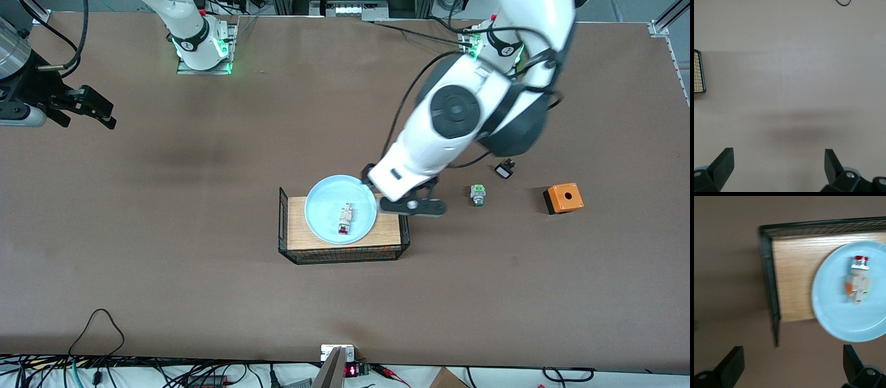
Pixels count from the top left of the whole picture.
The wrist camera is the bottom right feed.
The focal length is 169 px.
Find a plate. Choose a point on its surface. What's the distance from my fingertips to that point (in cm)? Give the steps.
Where the fingertips would meet: pixel (794, 349), depth ~ 16.4 cm
Plate: pixel (881, 314), depth ~ 33.5 cm
Forward = object depth - fingertip depth = 33.5 - 16.4 = 17.1 cm
Right of the fingertips ~ 16.3 cm
Down from the fingertips ~ -0.4 cm
Distance = sqrt(forward**2 + right**2 + down**2) = sqrt(17.1**2 + 16.3**2 + (-0.4)**2) = 23.6 cm
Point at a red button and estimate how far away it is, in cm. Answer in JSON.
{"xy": [861, 258], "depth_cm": 30.3}
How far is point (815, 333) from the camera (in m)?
0.50
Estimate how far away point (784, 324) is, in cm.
48.4
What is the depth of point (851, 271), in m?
0.31
